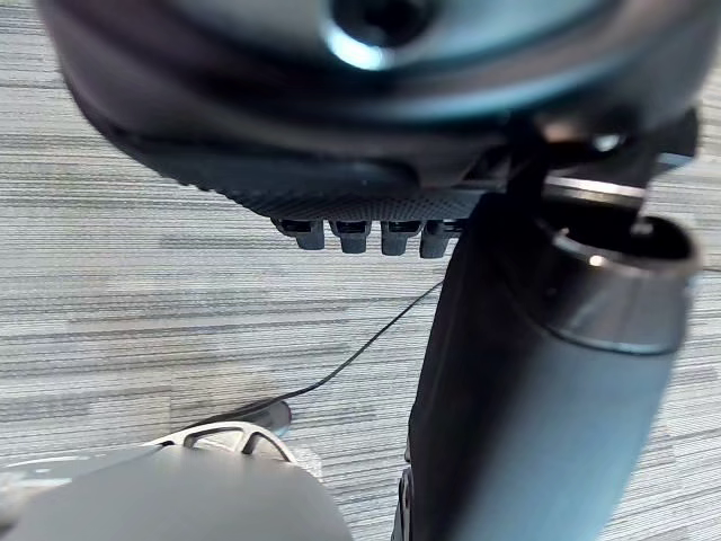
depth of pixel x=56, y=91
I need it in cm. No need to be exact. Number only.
59
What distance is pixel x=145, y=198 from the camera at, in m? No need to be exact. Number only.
0.59
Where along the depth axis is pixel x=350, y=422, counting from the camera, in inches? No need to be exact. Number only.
24
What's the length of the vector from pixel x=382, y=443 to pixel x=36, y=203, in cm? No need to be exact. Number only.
72
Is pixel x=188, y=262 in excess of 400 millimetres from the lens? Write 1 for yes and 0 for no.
1
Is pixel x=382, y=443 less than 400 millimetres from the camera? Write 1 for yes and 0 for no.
0
